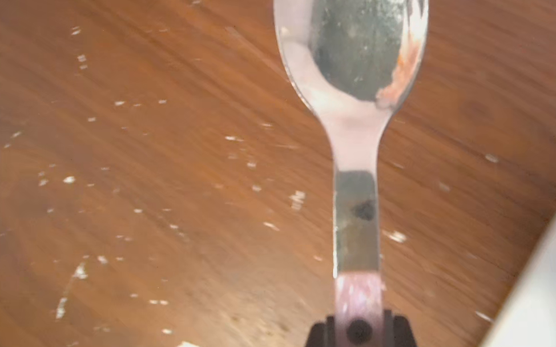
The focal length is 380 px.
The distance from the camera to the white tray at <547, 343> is 17 cm.
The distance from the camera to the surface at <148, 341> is 25 cm.
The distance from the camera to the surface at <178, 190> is 25 cm.
